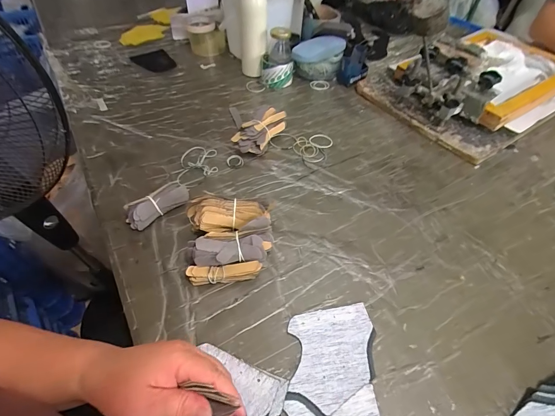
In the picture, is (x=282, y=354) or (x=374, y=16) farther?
(x=374, y=16)

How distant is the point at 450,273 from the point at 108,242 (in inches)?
19.69

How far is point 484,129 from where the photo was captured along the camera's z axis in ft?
2.110

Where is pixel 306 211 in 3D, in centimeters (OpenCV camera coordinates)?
(4.9, 0.6, 51.1)

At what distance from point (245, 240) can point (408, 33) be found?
39.06 inches

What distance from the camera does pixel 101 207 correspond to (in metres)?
0.487

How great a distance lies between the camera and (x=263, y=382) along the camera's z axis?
33.6cm

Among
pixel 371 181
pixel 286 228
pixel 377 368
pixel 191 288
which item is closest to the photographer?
pixel 377 368

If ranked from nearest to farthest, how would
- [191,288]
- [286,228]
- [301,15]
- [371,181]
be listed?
[191,288] < [286,228] < [371,181] < [301,15]

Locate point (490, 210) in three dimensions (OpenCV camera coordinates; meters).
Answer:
(0.361, 0.004, 0.520)

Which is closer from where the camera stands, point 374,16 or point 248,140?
point 248,140

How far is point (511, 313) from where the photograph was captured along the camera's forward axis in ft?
1.321

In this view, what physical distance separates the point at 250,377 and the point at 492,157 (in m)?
0.594

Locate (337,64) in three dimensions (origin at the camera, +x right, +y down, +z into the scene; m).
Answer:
(0.153, -0.372, 0.776)

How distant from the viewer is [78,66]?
80.5 centimetres

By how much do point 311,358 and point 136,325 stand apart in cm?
21.6

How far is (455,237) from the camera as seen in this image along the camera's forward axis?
1.579ft

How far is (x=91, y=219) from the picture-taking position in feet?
2.526

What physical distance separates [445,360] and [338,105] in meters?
0.567

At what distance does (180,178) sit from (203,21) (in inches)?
23.49

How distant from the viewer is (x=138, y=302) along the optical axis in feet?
1.274

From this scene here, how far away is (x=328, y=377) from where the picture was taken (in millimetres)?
345

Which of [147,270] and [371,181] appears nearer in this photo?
[147,270]
